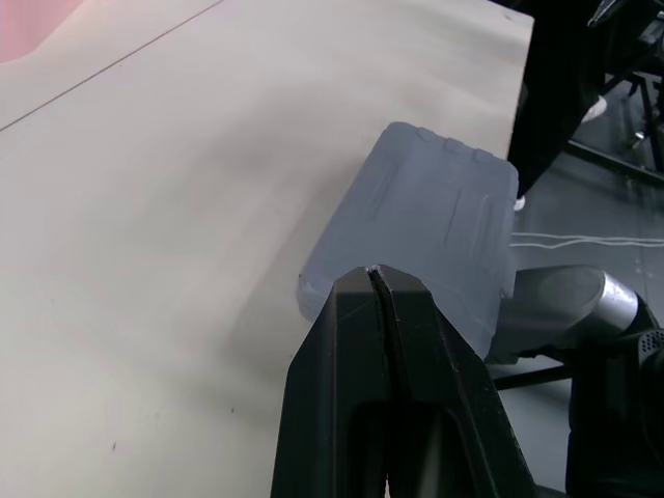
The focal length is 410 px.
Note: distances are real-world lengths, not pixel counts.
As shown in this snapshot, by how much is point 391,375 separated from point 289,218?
9.49 inches

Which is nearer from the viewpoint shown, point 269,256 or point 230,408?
point 230,408

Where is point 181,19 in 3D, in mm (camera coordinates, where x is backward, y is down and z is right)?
(-463, -260, -171)

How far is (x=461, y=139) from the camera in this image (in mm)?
422

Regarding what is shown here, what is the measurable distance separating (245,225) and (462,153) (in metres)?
0.19

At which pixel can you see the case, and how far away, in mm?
(442, 228), 278 mm

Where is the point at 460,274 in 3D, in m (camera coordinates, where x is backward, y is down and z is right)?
(-0.255, 0.017, 0.080)

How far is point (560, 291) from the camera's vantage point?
0.40 m

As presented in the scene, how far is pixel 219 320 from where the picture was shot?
0.792ft

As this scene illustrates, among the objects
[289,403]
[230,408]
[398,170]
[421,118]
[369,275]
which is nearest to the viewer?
[289,403]

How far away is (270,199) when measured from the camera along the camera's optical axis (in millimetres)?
303

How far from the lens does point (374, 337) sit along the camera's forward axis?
0.07 m

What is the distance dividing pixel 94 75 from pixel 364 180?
0.27 metres

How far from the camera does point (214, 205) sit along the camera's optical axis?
0.947 ft

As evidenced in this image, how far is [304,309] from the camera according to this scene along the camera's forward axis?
24.6cm

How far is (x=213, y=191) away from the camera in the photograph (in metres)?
0.30

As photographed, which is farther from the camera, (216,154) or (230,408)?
(216,154)

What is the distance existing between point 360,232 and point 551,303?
25.4cm
